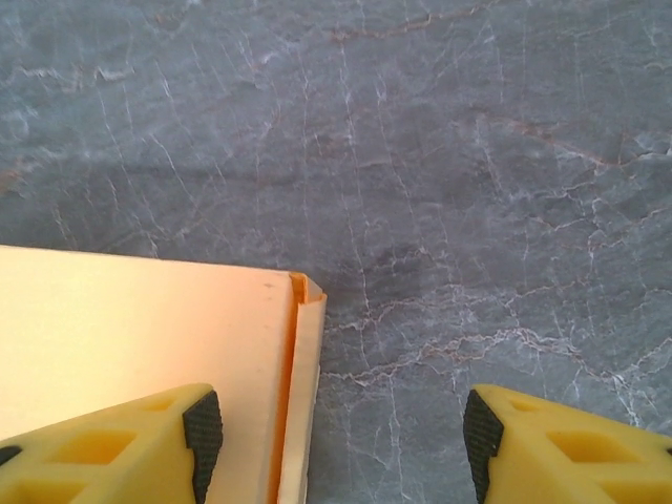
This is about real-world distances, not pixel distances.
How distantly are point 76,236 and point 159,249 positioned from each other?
0.112ft

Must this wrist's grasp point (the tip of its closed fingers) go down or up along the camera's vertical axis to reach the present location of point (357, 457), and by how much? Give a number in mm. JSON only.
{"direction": "down", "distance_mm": 37}

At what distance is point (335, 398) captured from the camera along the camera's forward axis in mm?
144

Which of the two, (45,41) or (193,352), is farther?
(45,41)

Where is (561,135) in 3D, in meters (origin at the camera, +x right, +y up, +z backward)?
(0.077, 0.039, -0.143)

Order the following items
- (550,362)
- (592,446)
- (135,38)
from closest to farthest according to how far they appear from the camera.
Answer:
(592,446) → (550,362) → (135,38)

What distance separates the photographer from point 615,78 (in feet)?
0.467

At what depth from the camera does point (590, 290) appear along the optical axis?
139 mm

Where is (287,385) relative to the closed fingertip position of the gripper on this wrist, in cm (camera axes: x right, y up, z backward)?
(-1.5, -0.2, -1.8)

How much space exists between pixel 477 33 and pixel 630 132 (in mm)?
64

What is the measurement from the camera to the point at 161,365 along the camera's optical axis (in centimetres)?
10.8

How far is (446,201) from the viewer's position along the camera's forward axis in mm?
145

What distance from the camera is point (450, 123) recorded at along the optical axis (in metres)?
0.146

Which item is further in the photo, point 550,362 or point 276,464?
point 550,362

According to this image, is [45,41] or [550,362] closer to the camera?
[550,362]

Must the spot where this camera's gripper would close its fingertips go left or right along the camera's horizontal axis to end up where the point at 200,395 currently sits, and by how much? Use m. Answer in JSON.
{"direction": "left", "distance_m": 0.029}

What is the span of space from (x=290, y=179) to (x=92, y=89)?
8.8 centimetres

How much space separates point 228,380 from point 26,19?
16.9cm

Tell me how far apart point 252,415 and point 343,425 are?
0.160ft

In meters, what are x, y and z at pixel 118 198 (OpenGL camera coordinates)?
(-0.085, 0.019, -0.156)

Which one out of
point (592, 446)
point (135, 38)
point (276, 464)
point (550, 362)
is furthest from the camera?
point (135, 38)

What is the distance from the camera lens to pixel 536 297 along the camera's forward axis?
14.0 cm

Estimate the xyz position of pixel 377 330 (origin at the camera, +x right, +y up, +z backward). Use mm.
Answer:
(13, -29, -144)

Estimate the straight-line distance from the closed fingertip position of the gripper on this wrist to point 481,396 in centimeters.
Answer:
3.1

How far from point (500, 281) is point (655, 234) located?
0.054 m

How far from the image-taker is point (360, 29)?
151mm

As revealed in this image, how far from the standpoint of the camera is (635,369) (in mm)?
136
